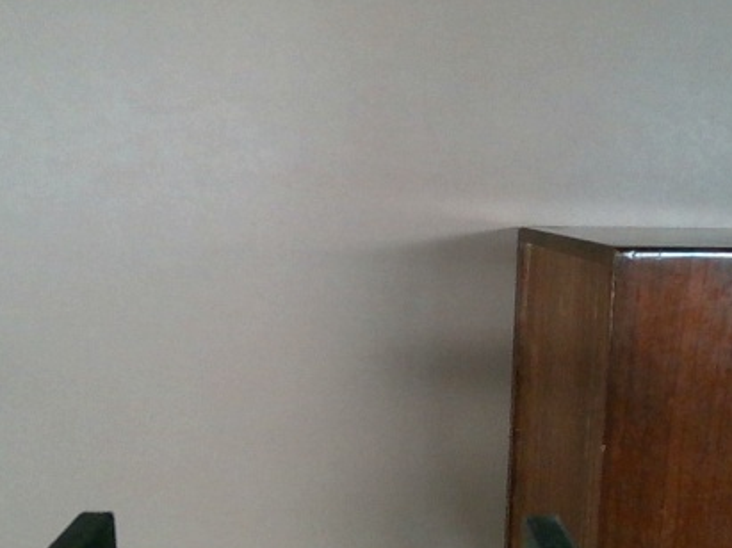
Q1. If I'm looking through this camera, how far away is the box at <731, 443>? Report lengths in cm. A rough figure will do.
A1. about 39 cm

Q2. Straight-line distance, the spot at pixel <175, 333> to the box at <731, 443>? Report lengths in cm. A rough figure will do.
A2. about 43 cm

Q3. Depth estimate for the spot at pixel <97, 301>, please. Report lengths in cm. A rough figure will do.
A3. about 59 cm

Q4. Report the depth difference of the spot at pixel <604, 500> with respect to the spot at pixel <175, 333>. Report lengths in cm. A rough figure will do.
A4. about -20 cm

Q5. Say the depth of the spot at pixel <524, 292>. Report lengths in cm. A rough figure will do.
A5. about 57 cm

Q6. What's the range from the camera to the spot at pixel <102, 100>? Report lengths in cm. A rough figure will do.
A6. about 57 cm

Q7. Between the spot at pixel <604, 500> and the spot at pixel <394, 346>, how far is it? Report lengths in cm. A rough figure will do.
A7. about 24 cm

